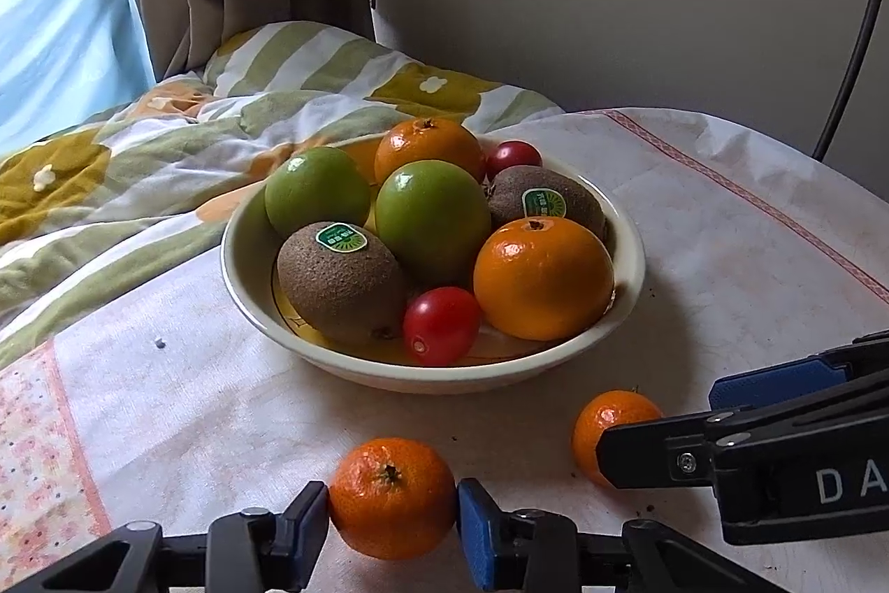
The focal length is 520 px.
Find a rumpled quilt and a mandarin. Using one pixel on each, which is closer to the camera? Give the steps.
Rumpled quilt: pixel (74, 184), depth ≈ 66.6 cm
Mandarin: pixel (393, 496), depth ≈ 14.0 cm
Depths: 14.0 < 66.6
Answer: mandarin
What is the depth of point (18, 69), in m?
0.899
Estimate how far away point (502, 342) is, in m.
0.214
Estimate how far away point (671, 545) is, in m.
0.087
